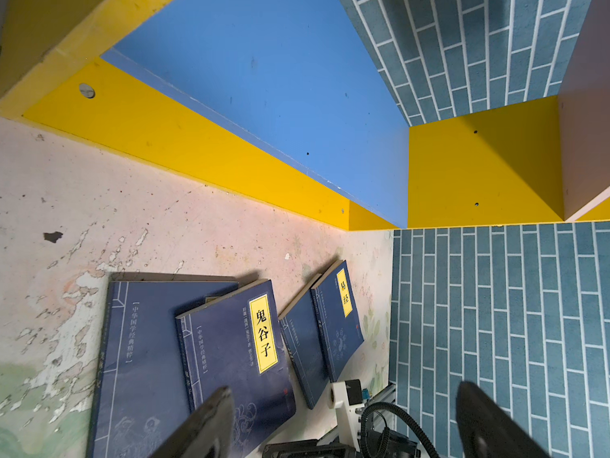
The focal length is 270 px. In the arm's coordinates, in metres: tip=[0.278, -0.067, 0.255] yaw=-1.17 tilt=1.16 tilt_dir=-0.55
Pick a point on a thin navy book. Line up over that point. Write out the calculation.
Thin navy book: at (296, 318)
Going straight down, the gripper lands at: (56, 326)
Offset right in the image ≈ 0.276 m
Offset up in the image ≈ -0.039 m, after correcting for the viewing angle (in raw pixels, the point is above the landing spot)
Image right, in the arm's axes = (cos(yaw), sin(yaw)) = (cos(-1.17), sin(-1.17)) = (0.390, -0.921)
Image up, in the arm's axes = (-sin(yaw), cos(yaw)) = (0.921, 0.390)
Move = offset right × image right + offset up × image up = 0.276 × (0.390, -0.921) + (-0.039) × (0.921, 0.390) = (0.072, -0.269) m
Target = tip + move = (0.278, -0.067) + (0.072, -0.269) = (0.350, -0.336) m
Length of the move = √(0.072² + (-0.269)²) = 0.278 m
Already lined up (within 0.02 m)? 0.278 ≥ 0.02, so no
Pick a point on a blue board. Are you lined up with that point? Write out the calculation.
Blue board: at (253, 50)
Going straight down, the gripper lands at: (56, 326)
Offset right in the image ≈ 0.048 m
Offset up in the image ≈ 0.187 m
Image right, in the arm's axes = (cos(yaw), sin(yaw)) = (cos(-1.17), sin(-1.17)) = (0.390, -0.921)
Image up, in the arm's axes = (-sin(yaw), cos(yaw)) = (0.921, 0.390)
Move = offset right × image right + offset up × image up = 0.048 × (0.390, -0.921) + 0.187 × (0.921, 0.390) = (0.191, 0.029) m
Target = tip + move = (0.278, -0.067) + (0.191, 0.029) = (0.469, -0.038) m
Length of the move = √(0.191² + 0.029²) = 0.193 m
Lined up (within 0.02 m)? 0.193 ≥ 0.02, so no
